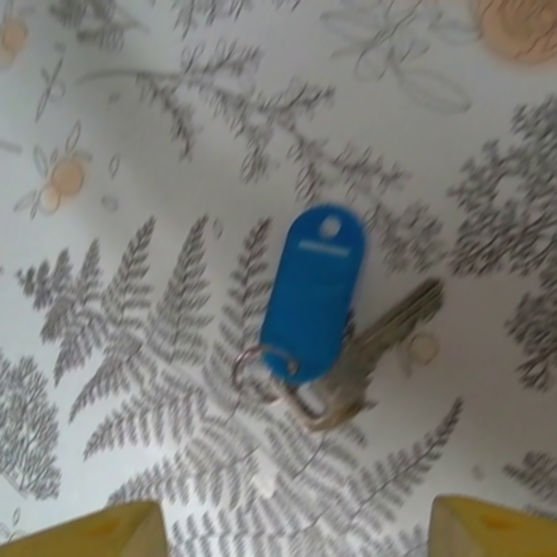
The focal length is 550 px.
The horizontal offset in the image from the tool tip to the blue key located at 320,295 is 0.007 meters right.
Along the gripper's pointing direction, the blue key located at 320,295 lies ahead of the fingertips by 0.063 meters.
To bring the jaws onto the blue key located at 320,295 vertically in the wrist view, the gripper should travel 0.015 meters up.
